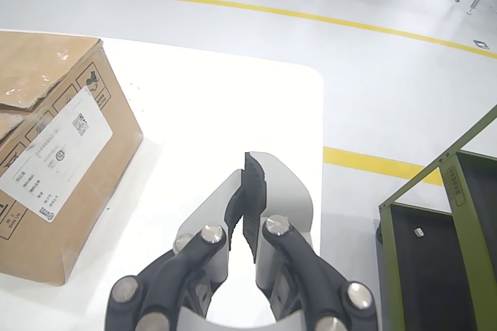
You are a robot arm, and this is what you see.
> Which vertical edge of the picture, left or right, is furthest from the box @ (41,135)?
right
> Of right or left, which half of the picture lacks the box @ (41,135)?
right
